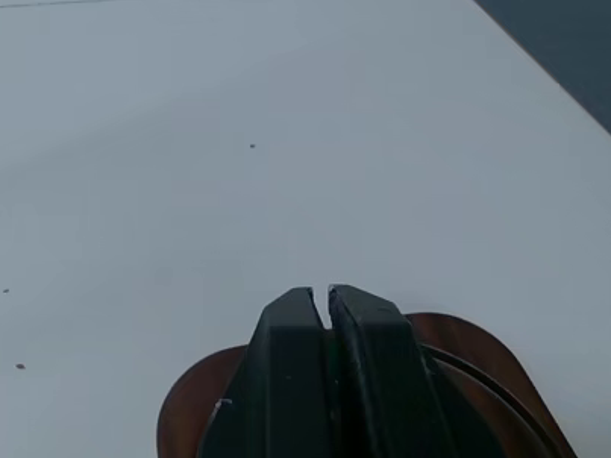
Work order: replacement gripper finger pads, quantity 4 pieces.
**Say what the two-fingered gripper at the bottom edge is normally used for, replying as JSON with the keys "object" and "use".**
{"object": "gripper", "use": "grasping and holding objects"}

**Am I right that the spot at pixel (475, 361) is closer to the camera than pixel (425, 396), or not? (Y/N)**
N

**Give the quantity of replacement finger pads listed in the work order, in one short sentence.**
The work order lists 4 pieces.

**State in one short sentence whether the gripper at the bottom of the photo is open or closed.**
The gripper is closed, or very nearly so.

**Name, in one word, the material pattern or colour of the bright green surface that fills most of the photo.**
White

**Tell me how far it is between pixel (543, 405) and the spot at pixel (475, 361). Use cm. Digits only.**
1.7

